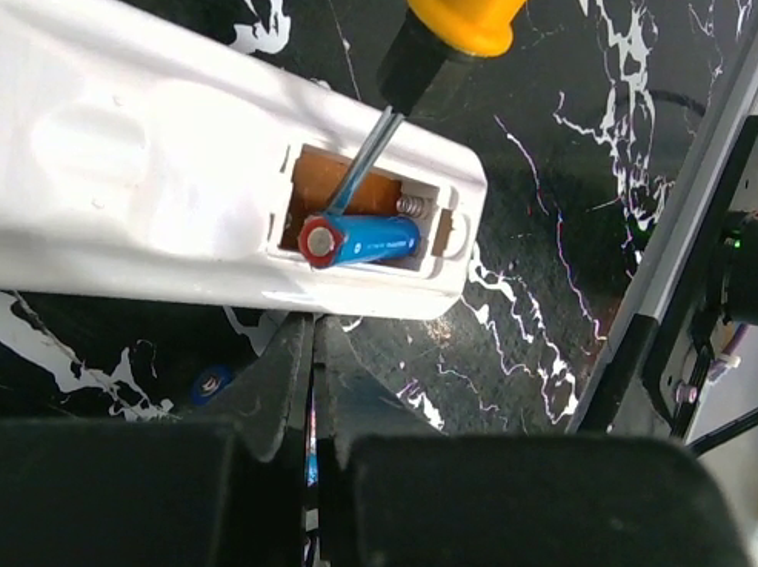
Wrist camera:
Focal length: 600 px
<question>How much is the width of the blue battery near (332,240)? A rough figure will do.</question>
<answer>~0.01 metres</answer>
